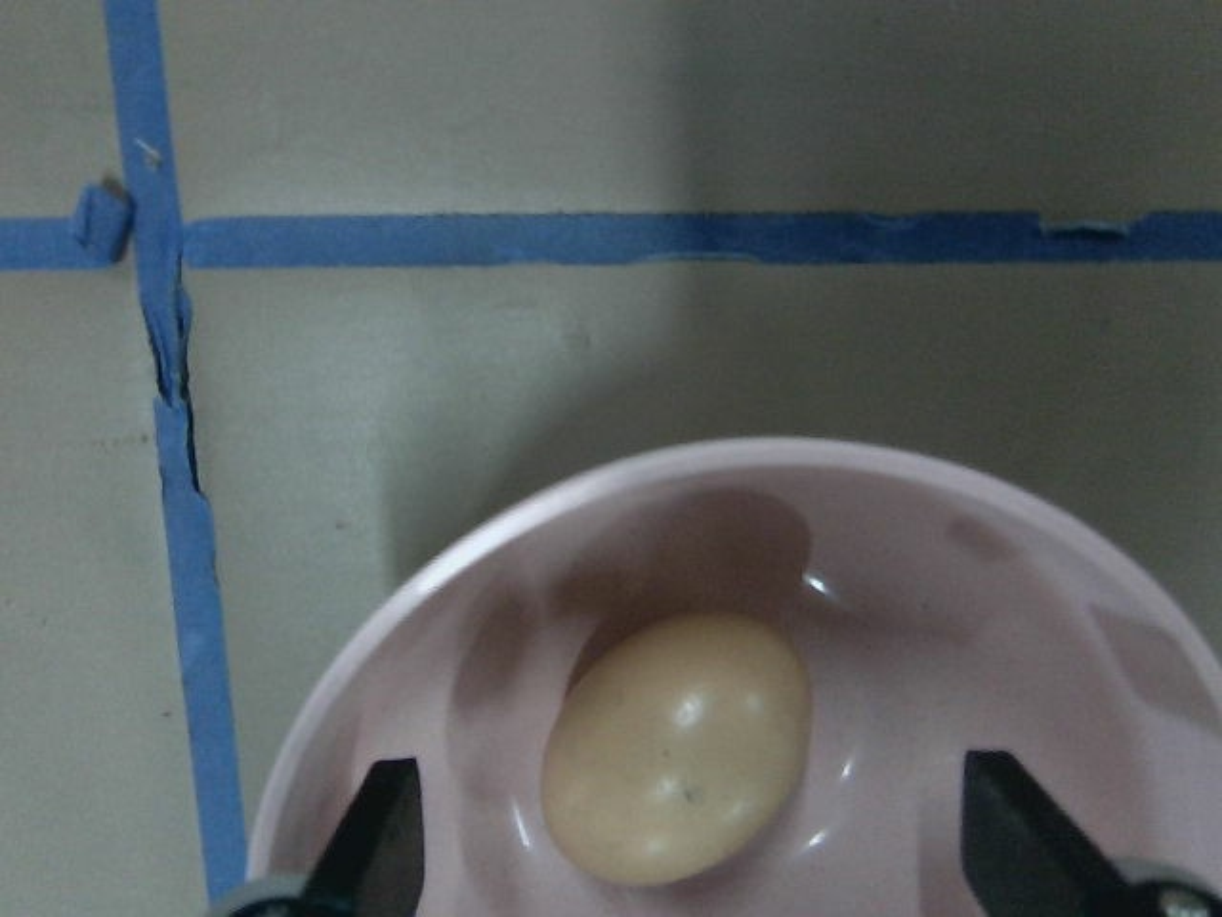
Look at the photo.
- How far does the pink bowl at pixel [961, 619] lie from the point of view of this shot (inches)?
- approx. 6.9 in
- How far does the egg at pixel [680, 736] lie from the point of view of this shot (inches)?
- approx. 6.4 in
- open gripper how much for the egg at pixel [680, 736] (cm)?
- approx. 5.9 cm
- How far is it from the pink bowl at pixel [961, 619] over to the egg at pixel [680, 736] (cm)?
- approx. 6.1 cm
